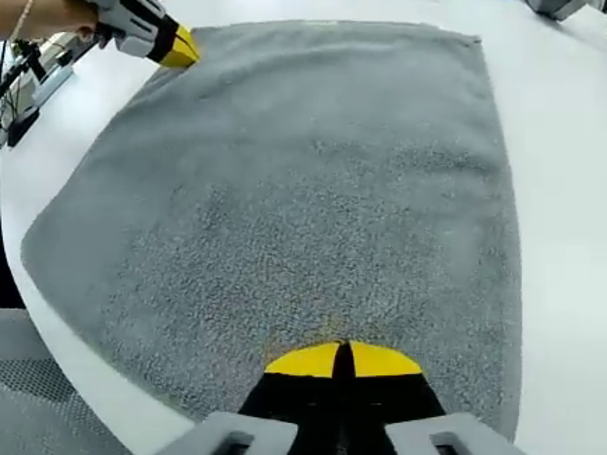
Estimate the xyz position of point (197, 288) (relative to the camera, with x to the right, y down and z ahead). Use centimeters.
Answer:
(-5.4, 3.1, 14.1)

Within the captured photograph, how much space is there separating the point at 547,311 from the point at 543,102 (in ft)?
0.622

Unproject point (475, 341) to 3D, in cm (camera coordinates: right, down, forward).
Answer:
(7.7, 5.4, 11.2)

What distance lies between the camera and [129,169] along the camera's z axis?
0.203 metres

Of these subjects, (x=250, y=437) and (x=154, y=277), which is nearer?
(x=250, y=437)

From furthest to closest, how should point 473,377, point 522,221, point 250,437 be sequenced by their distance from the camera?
point 522,221, point 473,377, point 250,437

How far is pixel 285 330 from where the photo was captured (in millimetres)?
127

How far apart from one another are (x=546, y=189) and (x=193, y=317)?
0.221m

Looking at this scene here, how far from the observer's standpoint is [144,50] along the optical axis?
20.5 centimetres

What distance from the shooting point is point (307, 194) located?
0.164m

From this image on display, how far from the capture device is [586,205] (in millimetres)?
129

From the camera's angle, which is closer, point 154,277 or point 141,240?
point 154,277

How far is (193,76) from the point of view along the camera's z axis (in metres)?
0.248

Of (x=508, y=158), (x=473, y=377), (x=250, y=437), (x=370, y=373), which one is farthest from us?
(x=508, y=158)

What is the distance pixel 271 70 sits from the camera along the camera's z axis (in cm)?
22.9

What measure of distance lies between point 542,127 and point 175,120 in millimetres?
299

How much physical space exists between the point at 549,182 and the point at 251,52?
28.3cm

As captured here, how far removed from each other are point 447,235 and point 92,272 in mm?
223

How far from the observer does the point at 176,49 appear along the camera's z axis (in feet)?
0.755

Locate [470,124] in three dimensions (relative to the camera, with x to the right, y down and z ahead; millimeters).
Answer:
(115, -71, 172)

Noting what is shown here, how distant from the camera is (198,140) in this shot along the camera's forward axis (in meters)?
0.202

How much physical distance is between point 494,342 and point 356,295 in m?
0.071

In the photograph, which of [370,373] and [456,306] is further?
[456,306]
